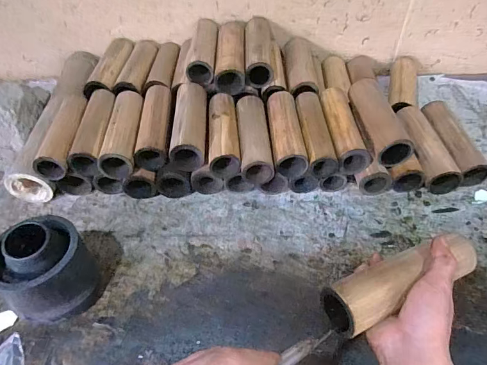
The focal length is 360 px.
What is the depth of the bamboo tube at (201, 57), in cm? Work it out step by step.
Opposite edges: (205, 18), (198, 84)
Physical size: about 13.4 cm
Size in the image = sqrt((205 - 198)^2 + (84 - 18)^2) = 66 px
Distance from the camera = focal length * physical size / size in the image = 360 * 13.4 / 66 = 73.1 cm
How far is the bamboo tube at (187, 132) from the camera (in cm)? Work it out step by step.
Opposite edges: (191, 82), (185, 171)
Physical size: about 15.7 cm
Size in the image = sqrt((191 - 185)^2 + (171 - 82)^2) = 89 px
Distance from the camera = focal length * physical size / size in the image = 360 * 15.7 / 89 = 63.5 cm
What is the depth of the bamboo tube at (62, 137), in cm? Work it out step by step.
Opposite edges: (70, 94), (47, 179)
Physical size: about 15.2 cm
Size in the image = sqrt((70 - 47)^2 + (179 - 94)^2) = 88 px
Distance from the camera = focal length * physical size / size in the image = 360 * 15.2 / 88 = 62.2 cm
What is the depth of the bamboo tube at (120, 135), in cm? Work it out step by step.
Opposite edges: (126, 90), (113, 179)
Physical size: about 15.7 cm
Size in the image = sqrt((126 - 113)^2 + (179 - 90)^2) = 90 px
Distance from the camera = focal length * physical size / size in the image = 360 * 15.7 / 90 = 62.8 cm
